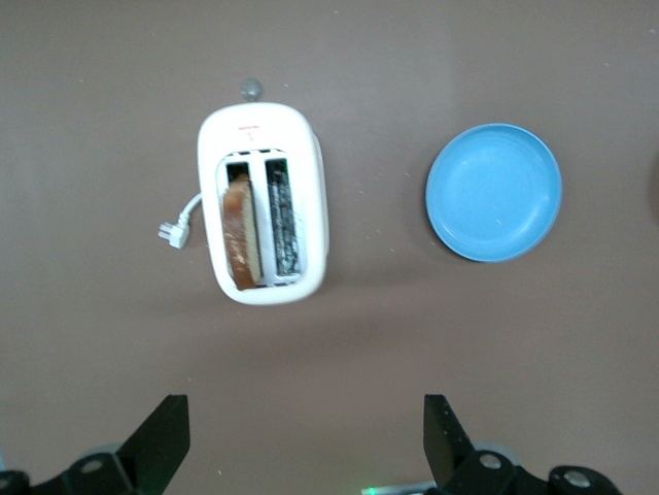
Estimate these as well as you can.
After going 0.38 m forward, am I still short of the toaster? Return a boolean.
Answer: false
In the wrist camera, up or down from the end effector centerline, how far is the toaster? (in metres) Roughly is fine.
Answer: 0.09 up
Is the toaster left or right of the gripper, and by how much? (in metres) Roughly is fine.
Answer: 0.06 left
